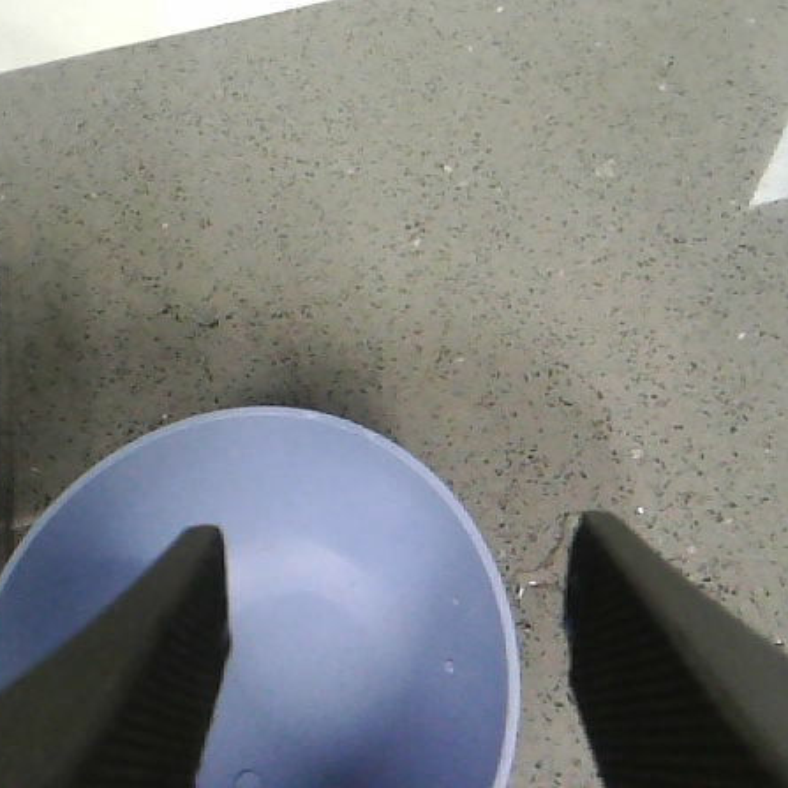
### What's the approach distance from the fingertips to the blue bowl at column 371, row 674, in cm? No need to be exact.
14

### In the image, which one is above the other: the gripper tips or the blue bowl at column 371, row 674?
the gripper tips

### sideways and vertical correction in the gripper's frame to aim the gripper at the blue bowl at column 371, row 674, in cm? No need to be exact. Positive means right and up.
-1, -14

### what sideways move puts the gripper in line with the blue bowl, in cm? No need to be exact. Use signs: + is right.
-1

